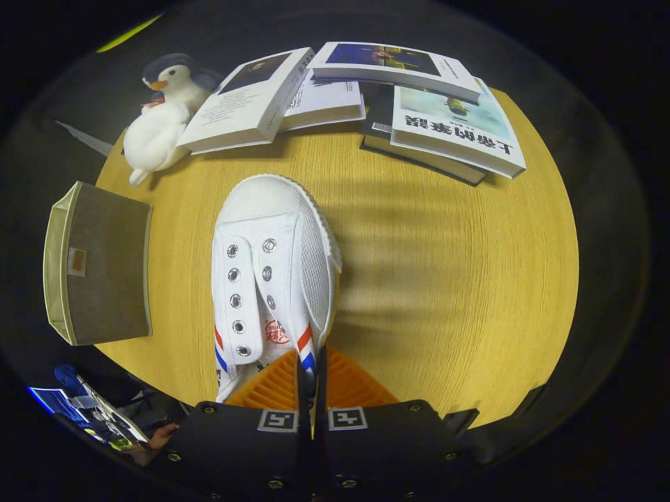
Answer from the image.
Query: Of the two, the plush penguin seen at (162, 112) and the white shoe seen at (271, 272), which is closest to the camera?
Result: the white shoe
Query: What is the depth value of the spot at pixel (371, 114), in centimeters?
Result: 25.3 cm
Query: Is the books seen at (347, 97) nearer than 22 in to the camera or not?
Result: yes
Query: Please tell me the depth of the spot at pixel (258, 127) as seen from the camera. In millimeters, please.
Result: 216 mm
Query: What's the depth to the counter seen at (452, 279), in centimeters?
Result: 25.9 cm
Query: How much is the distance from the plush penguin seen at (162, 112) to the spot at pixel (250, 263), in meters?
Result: 0.390 m
